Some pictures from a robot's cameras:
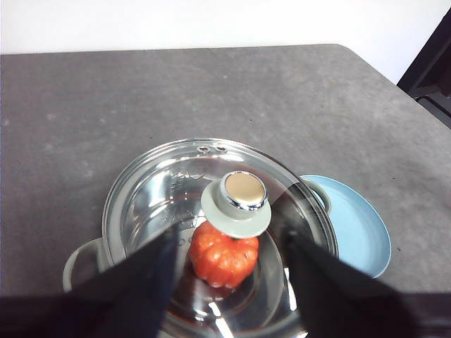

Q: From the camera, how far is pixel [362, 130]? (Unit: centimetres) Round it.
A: 79
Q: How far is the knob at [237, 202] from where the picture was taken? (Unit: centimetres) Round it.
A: 28
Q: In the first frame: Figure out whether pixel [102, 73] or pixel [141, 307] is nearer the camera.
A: pixel [141, 307]
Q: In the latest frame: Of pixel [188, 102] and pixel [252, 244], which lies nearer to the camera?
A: pixel [252, 244]
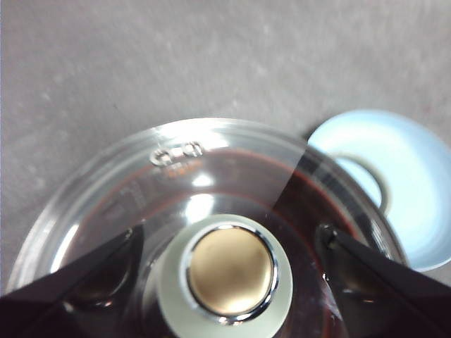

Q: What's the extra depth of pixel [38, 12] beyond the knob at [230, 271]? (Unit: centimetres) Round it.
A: 34
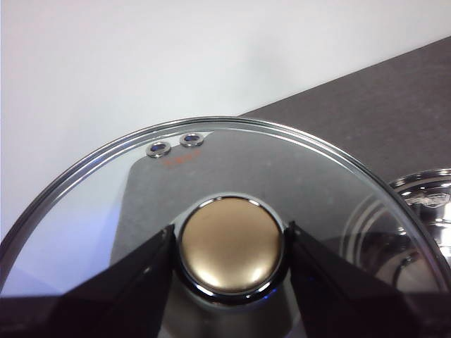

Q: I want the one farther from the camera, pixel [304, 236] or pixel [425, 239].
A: pixel [425, 239]
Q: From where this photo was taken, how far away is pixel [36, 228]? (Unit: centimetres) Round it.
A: 17
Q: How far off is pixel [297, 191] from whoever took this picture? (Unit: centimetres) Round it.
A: 18
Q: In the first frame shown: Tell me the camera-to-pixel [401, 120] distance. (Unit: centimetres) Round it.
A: 87
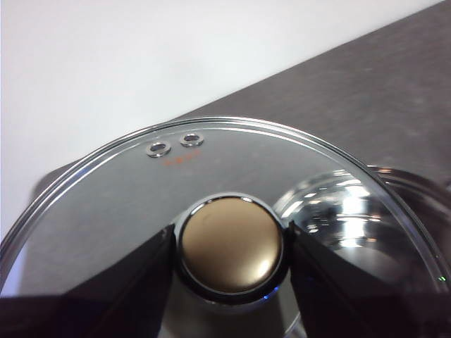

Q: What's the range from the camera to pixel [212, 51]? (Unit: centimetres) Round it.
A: 74
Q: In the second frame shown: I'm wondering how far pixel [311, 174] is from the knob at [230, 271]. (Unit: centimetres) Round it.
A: 13
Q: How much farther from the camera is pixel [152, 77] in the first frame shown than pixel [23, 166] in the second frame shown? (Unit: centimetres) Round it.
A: 33
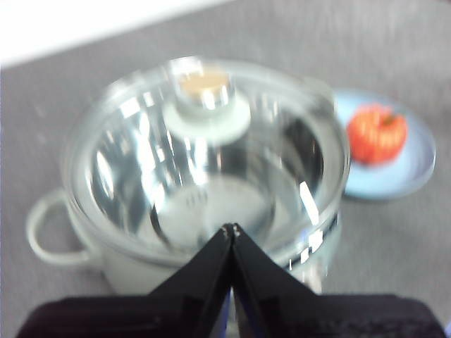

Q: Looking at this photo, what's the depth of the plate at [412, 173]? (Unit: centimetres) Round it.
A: 42
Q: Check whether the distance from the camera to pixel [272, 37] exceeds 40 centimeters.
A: Yes
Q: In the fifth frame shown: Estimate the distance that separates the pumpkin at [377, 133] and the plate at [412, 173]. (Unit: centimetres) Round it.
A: 7
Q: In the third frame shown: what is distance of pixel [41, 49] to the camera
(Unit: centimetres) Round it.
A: 65
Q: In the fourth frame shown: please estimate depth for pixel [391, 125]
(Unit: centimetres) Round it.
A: 62
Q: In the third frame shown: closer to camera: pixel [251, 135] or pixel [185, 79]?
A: pixel [251, 135]
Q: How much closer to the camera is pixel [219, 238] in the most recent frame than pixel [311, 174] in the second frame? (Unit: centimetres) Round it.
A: 14
